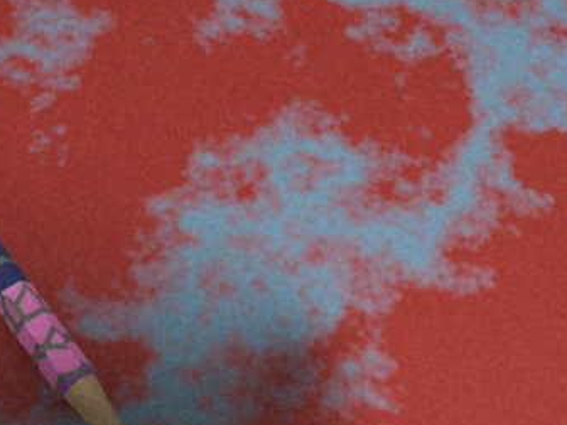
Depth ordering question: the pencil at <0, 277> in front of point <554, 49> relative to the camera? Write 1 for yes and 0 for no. 1
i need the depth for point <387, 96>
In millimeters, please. About 216 millimeters.
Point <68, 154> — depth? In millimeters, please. About 195 millimeters.
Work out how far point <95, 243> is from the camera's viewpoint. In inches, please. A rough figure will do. About 7 inches.
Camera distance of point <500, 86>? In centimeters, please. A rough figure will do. About 22 centimeters.
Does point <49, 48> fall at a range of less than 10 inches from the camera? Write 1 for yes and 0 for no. 1
